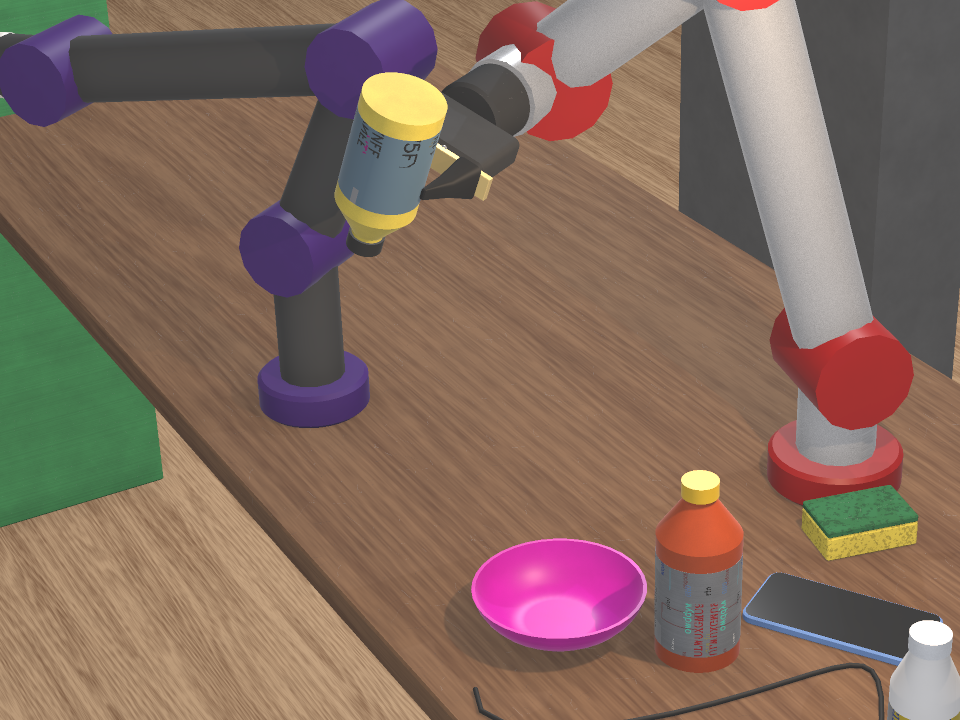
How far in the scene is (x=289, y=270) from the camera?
198.1 centimetres

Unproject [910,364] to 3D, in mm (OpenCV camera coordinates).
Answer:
(375, 4, 1848)

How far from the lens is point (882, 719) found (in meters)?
1.628

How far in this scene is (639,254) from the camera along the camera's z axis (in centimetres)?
237.7

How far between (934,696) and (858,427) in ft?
1.375

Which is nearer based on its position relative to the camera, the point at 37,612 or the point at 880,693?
the point at 880,693

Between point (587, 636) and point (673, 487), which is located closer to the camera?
point (587, 636)

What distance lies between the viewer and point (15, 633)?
10.149 feet

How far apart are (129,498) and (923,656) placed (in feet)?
6.963

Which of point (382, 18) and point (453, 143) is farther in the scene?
point (382, 18)

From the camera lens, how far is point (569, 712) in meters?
1.655

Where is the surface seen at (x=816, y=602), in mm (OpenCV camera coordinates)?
(280, 201, 1760)

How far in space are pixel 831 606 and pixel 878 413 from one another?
19.9cm

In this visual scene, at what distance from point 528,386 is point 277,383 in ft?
0.824

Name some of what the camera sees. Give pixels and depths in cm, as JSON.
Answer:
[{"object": "bowl", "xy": [559, 593], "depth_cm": 179.1}, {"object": "phone", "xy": [834, 617], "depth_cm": 174.1}]

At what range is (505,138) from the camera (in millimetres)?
1731

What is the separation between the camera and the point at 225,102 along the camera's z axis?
9.280 feet

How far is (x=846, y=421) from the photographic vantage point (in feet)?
6.090
